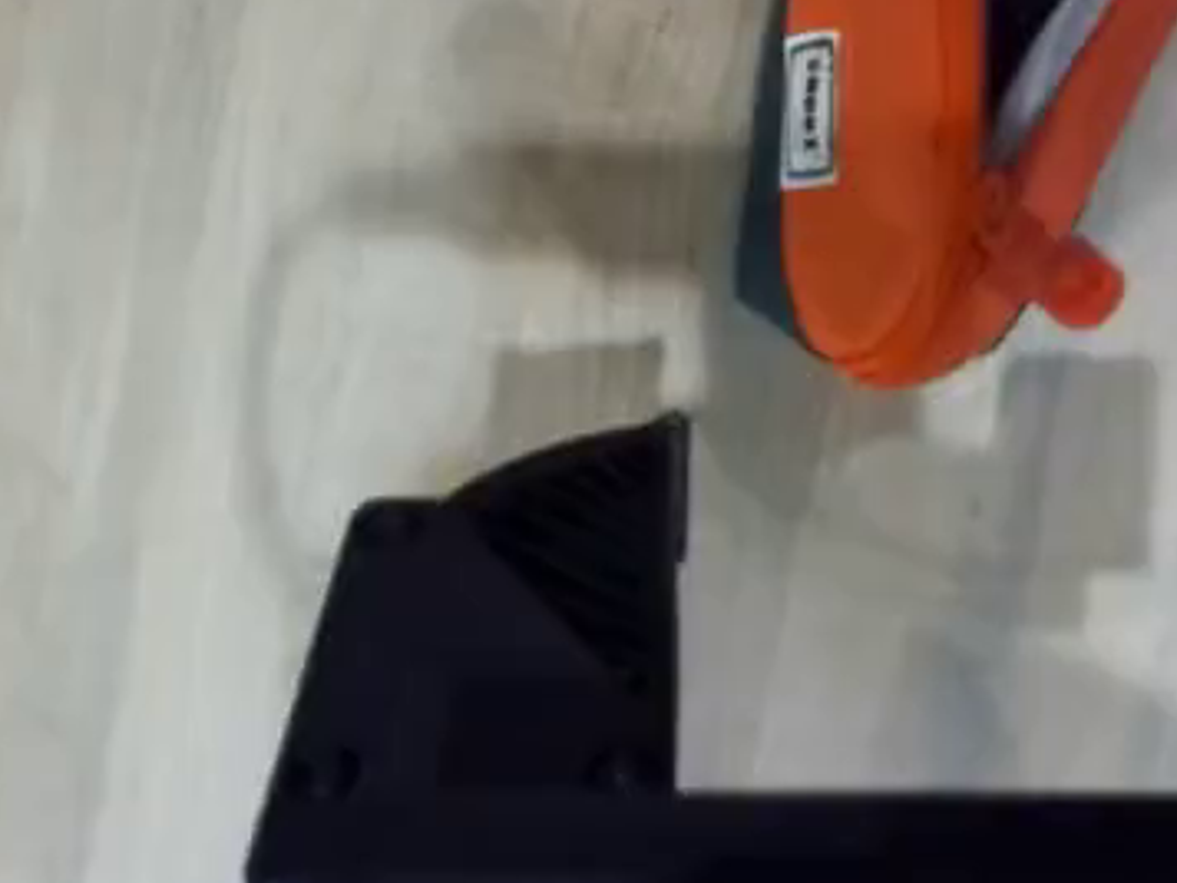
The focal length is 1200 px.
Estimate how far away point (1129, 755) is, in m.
0.351
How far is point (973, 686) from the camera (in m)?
0.349
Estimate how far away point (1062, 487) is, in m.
0.347
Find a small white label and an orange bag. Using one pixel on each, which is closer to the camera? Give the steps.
Small white label: at (814, 47), depth ~ 29.2 cm
Orange bag: at (924, 176), depth ~ 25.4 cm
Compare the depths: 25.4 < 29.2
Closer to the camera: orange bag
